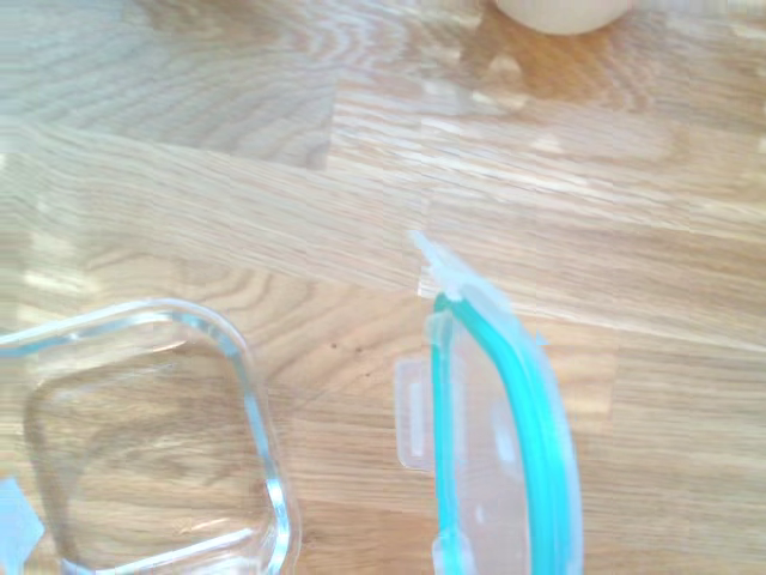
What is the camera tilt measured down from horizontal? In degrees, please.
87°.
